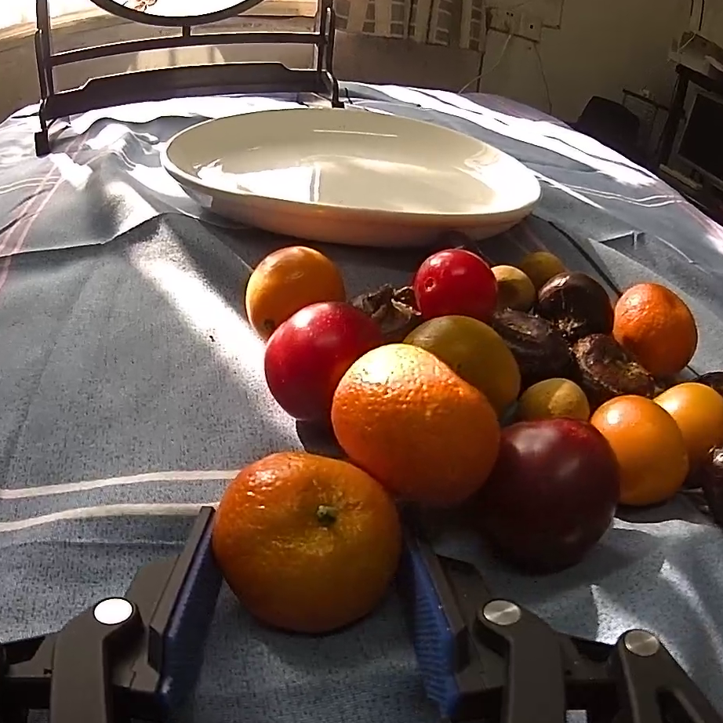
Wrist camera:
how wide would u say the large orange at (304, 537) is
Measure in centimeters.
roughly 4.1 cm
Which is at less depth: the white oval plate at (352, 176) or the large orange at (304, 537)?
That's the large orange.
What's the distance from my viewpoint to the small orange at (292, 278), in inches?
Estimated at 6.6 in.
